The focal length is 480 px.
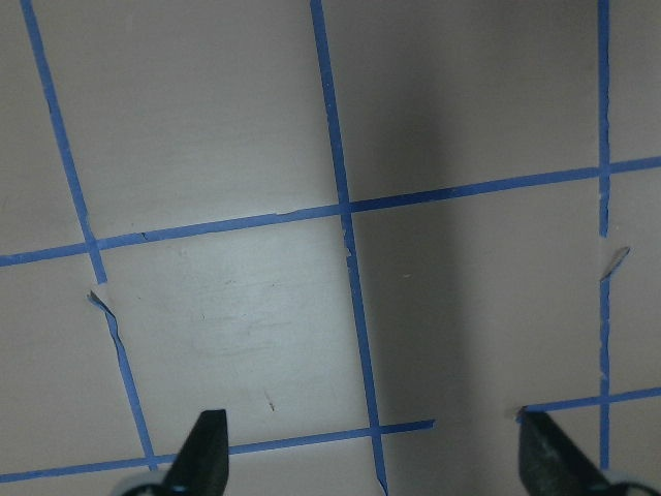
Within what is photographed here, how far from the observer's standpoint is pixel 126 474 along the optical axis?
0.52 m

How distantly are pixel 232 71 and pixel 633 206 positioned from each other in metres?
0.39

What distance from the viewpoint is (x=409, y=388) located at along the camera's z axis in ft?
1.62

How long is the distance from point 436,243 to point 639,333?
9.08 inches

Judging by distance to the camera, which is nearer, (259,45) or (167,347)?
(259,45)

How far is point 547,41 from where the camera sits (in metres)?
0.41

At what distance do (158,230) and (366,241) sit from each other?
196 millimetres

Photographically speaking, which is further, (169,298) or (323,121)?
(169,298)

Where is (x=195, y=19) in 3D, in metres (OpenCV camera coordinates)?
(-0.117, -0.196, 0.406)

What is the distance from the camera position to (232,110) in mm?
424

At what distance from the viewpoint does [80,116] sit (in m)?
0.42

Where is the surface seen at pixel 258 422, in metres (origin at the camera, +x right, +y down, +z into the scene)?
(-0.078, 0.180, 0.502)

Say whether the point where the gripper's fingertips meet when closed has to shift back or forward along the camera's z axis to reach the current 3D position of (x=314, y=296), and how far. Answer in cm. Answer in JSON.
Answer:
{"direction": "forward", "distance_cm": 30.8}

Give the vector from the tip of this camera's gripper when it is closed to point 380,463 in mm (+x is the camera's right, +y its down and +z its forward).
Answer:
(38, 172, 355)

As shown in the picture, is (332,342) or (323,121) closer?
(323,121)

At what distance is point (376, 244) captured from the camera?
45.6cm

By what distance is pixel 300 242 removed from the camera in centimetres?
45.5

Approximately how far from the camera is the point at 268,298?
46.8cm

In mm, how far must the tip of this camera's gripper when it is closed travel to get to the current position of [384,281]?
309

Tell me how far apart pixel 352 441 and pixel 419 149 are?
30.9 cm

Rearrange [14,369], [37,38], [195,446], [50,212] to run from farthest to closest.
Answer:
[14,369] → [50,212] → [37,38] → [195,446]

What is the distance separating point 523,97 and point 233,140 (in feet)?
0.85

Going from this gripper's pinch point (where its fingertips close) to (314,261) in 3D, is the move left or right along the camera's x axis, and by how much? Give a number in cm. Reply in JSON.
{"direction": "left", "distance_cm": 3.0}

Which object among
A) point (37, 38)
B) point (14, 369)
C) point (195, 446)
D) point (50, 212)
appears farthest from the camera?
point (14, 369)

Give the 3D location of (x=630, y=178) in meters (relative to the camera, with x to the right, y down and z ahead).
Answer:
(0.276, -0.066, 0.443)

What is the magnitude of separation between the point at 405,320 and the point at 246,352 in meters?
0.16

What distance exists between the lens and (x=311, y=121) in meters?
0.43
